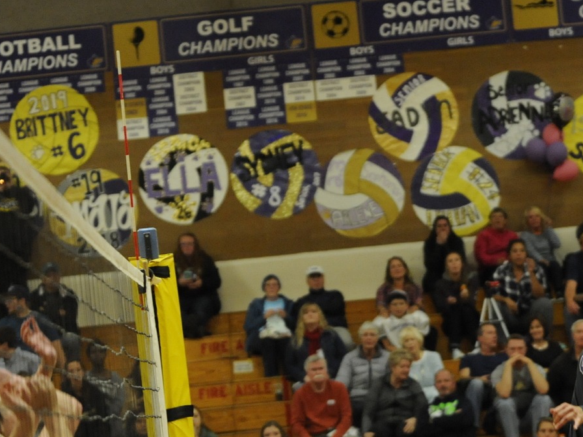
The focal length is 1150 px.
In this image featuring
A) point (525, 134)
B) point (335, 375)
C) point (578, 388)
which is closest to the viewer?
point (578, 388)

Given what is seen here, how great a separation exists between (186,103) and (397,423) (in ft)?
21.0

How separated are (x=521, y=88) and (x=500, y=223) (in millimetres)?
2302

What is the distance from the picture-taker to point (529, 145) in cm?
1605

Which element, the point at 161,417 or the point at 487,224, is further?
the point at 487,224

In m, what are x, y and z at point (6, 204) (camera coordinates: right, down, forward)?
(-0.84, -0.04, 3.56)

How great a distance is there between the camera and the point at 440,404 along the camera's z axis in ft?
39.1

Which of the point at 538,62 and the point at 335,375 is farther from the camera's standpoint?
the point at 538,62

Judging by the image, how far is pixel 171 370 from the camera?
17.9 feet

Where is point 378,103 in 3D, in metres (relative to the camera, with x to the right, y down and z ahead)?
(1.24, -1.65, 16.45)

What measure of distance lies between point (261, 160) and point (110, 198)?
7.09 ft

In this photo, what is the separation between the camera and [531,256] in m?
15.1

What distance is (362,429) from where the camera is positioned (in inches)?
484

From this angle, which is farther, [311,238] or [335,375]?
[311,238]

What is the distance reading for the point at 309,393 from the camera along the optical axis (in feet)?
41.1

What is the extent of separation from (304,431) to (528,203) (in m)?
5.57

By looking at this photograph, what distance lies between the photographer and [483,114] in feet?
53.5

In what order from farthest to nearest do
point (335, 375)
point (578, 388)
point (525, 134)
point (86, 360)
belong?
point (525, 134), point (335, 375), point (578, 388), point (86, 360)

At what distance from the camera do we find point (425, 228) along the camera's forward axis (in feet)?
53.1

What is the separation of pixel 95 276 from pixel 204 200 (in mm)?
11845

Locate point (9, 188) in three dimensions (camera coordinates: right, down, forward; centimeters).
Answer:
(-86, -9, 366)

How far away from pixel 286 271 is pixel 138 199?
2.30m

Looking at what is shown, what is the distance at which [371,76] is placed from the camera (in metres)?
16.5
